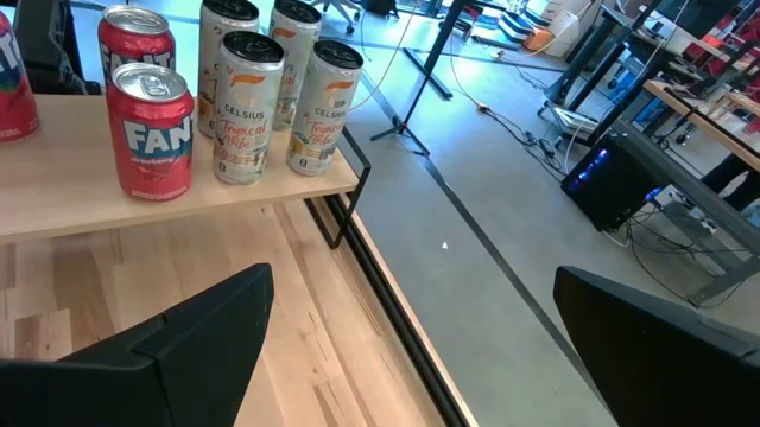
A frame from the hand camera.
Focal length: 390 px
How far ahead of your fingertips is the shelf board at (64, 199), counting only the way the gripper faces, in millimetres? Answer in JSON.
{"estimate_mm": 237}

Would the gripper have to move left or right to meet the shelf board at (64, 199)? Answer in JSON.
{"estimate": "left"}

How far must the jaws travel forward to reach the level of the red can at (135, 37), in millimetres? Answer in JSON.
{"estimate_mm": 298}

How far ahead along the tool axis is the dark-topped can at (252, 53) from the TCP, in millimetres? Answer in JSON.
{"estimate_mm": 274}

Alignment to the dark-topped can at (252, 53), two components please: lateral and vertical. Measure in millimetres. Answer in JSON. Positive means right and down.
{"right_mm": -131, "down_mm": -70}

To get the tool pointing straight at the red can at (135, 37), which way do I go and by how much, in millimetres? Answer in JSON. Count right and down as positive.
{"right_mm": -248, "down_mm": -86}

